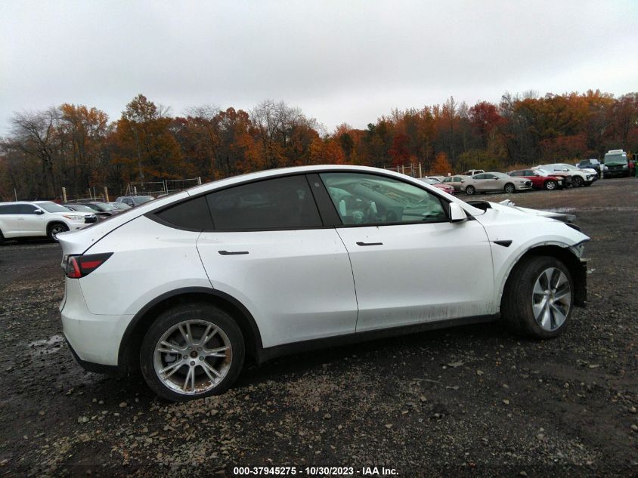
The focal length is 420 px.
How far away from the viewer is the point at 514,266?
363 centimetres

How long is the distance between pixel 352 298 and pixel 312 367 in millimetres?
756

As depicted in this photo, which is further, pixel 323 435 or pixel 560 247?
pixel 560 247

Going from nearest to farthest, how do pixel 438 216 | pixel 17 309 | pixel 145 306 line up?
pixel 145 306
pixel 438 216
pixel 17 309

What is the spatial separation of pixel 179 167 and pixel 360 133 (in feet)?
114

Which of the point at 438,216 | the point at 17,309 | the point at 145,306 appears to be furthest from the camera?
the point at 17,309

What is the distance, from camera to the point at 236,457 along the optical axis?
7.89ft

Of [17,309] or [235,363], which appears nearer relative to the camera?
[235,363]

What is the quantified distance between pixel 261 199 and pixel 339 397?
158cm

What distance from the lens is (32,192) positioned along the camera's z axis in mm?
58313

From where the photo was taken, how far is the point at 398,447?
7.92 feet

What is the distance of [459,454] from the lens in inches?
91.3

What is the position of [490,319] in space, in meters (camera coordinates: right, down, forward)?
(1.48, 0.70, 3.58)

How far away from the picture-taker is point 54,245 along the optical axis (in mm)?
15086

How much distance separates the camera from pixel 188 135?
58763 millimetres

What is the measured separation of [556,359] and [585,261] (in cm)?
107

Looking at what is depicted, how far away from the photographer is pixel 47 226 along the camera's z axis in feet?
50.9

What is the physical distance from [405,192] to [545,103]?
75.6 meters

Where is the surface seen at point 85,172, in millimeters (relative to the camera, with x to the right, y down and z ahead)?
(-33420, -9510, 59463)

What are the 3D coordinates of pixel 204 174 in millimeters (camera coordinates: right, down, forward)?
(-15897, -8925, 57762)

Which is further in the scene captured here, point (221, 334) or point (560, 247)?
point (560, 247)

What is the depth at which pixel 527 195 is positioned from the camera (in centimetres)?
2372

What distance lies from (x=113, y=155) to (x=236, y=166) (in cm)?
1642
